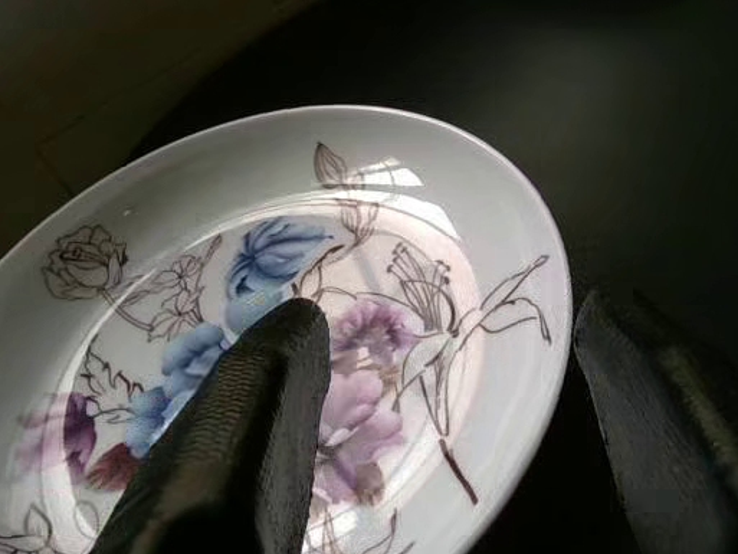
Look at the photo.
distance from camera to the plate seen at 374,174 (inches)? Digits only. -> 8.5
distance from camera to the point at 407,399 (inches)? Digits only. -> 6.4
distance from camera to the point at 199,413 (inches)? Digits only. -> 2.7
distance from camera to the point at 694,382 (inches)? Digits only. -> 2.7
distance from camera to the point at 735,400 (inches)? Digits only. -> 2.5
